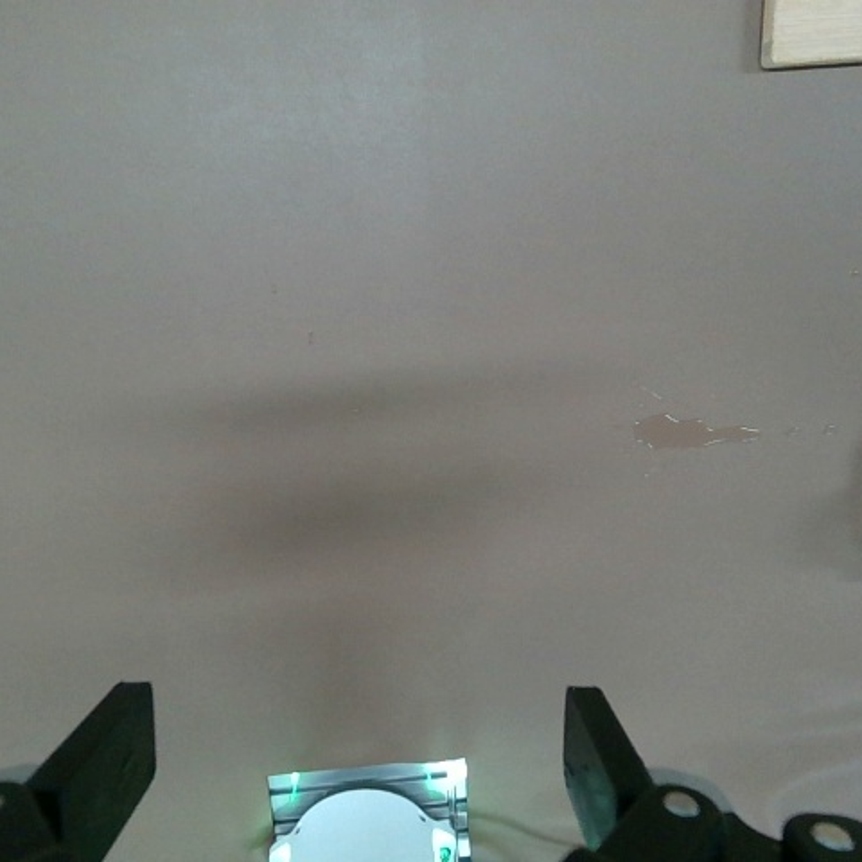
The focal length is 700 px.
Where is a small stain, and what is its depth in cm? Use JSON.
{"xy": [661, 431], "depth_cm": 59.5}
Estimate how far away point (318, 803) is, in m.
0.689
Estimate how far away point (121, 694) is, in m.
0.140
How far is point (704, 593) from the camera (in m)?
0.646
